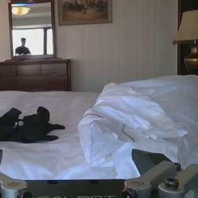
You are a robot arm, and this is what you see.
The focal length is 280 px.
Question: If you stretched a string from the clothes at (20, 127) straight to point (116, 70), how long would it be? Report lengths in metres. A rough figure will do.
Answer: 3.3

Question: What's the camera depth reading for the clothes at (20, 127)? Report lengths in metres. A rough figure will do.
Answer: 1.1

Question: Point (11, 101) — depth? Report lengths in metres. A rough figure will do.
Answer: 1.8

